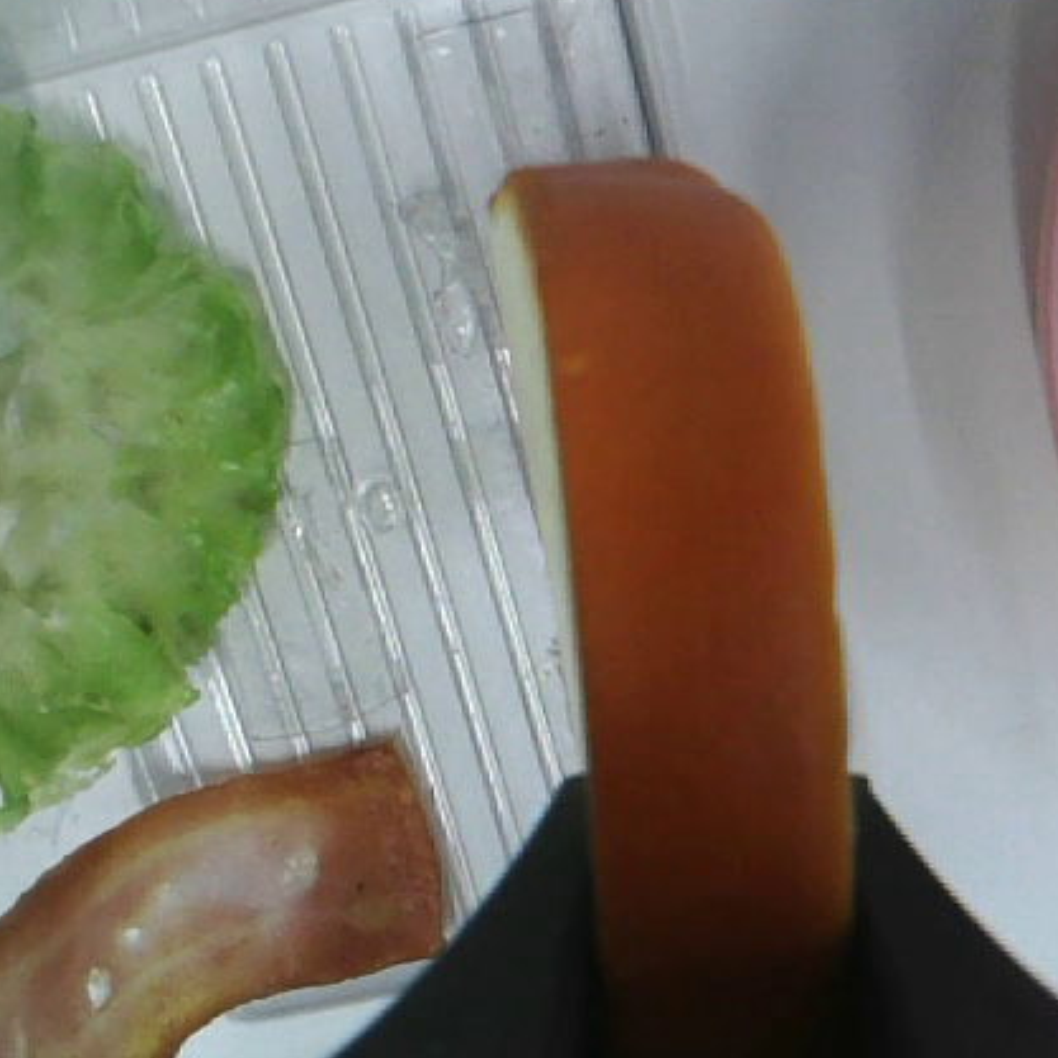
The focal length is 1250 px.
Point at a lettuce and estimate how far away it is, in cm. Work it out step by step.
Position in the image: (92, 386)
Opposite edges: (92, 143), (92, 772)
Span in the image = 772 - 143 = 629 px
True span ~ 10.3 cm
Depth = focal length * true span / span in the image = 1250 * 10.3 / 629 = 20.5 cm
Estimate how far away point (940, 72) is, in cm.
20.3
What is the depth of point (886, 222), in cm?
20.8
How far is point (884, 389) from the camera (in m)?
0.21
